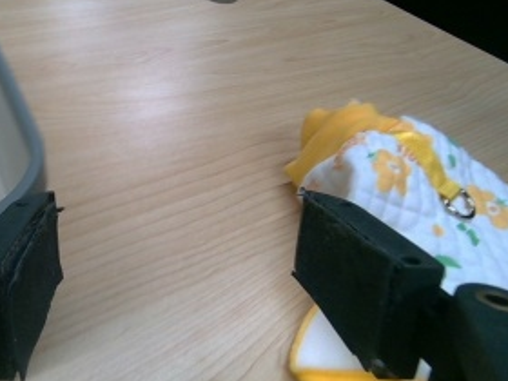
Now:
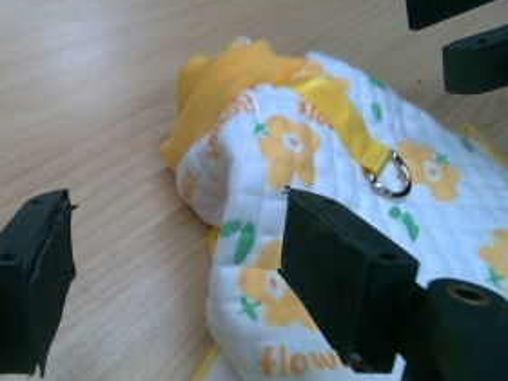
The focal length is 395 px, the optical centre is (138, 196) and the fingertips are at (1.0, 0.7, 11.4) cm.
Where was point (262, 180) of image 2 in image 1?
[372, 185]
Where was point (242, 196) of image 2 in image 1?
[359, 192]
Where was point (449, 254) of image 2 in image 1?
[502, 261]
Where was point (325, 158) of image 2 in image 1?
[414, 182]
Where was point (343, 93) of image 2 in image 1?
[428, 144]
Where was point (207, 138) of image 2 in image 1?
[332, 158]
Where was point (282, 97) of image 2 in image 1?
[385, 139]
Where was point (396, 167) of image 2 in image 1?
[463, 199]
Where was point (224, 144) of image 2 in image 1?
[347, 161]
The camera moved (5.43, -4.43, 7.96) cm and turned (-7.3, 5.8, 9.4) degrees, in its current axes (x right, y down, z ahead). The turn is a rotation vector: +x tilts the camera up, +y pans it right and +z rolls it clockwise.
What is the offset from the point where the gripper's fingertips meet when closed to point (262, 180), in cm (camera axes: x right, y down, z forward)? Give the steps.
Same point in image 1: (372, 185)
Lens distortion: small
Corrected for the turn = (372, 185) rotated by (7.3, -5.8, -9.4) degrees = (316, 102)
Parallax in y = 102 - 180 = -78 px
Pixels from centre = 102 - 196 = -94 px
Depth = (focal length * move down - pixels from centre * move ahead) / parallax = (395 * (-4.43) - (-94) * 7.96) / (-78) = (-1749.85 - (-748.24)) / (-78) = -1001.61 / (-78) = 12.8 cm
Right of the camera = (x - centre x) * depth / focal length = (262 - 138) * 12.8 / 395 = 4.0 cm
Down from the camera = (y - centre y) * depth / focal length = (180 - 196) * 12.8 / 395 = -0.5 cm
Offset = (right, down, depth) - fingertips = (4.0, -0.5, 12.8) - (1.0, 0.7, 11.4) = (3.0, -1.2, 1.4) cm
If I closed now, would that point be between the fingertips? no
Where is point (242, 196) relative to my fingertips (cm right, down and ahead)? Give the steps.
Same point in image 1: (359, 192)
Lens distortion: small
Corrected for the turn = (359, 192) rotated by (7.3, -5.8, -9.4) degrees = (305, 111)
Parallax in y = 111 - 196 = -85 px
Pixels from centre = 111 - 196 = -85 px
Depth = (focal length * move down - pixels from centre * move ahead) / parallax = (395 * (-4.43) - (-85) * 7.96) / (-85) = (-1749.85 - (-676.6)) / (-85) = -1073.25 / (-85) = 12.6 cm
Right of the camera = (x - centre x) * depth / focal length = (242 - 138) * 12.6 / 395 = 3.3 cm
Down from the camera = (y - centre y) * depth / focal length = (196 - 196) * 12.6 / 395 = 0.0 cm
Offset = (right, down, depth) - fingertips = (3.3, 0.0, 12.6) - (1.0, 0.7, 11.4) = (2.3, -0.7, 1.2) cm
If I closed now, would that point be between the fingertips? maybe
